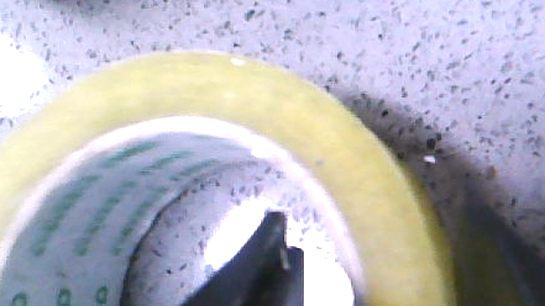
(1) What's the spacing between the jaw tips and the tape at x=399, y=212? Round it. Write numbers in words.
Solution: one centimetre
